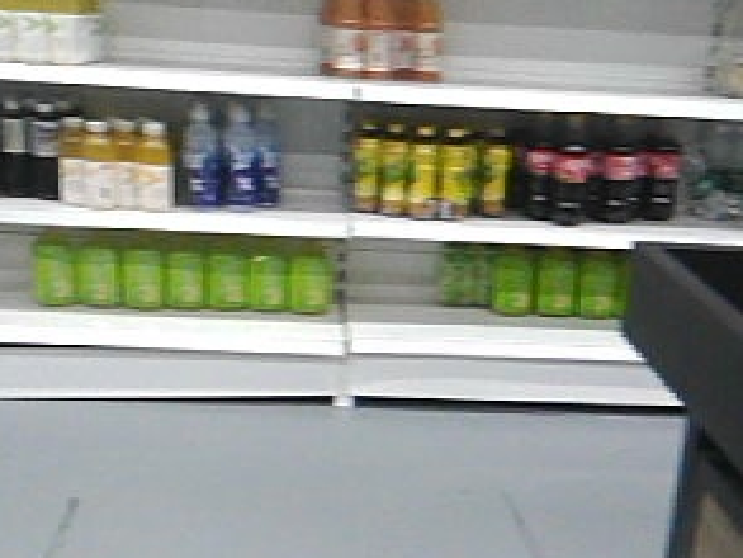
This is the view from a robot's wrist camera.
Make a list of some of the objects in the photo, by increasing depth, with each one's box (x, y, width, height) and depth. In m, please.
- yellow bottle: [81, 119, 36, 92]; 2.764 m
- yellow bottle: [134, 122, 38, 89]; 2.799 m
- dark soda bottle: [550, 117, 43, 109]; 2.914 m
- green bottle: [33, 233, 43, 74]; 2.941 m
- dark soda bottle: [525, 117, 33, 104]; 2.952 m
- green bottle: [165, 241, 40, 68]; 2.985 m
- green bottle: [289, 241, 46, 74]; 3.017 m
- green bottle: [535, 249, 43, 68]; 3.121 m
- green bottle: [492, 246, 43, 69]; 3.133 m

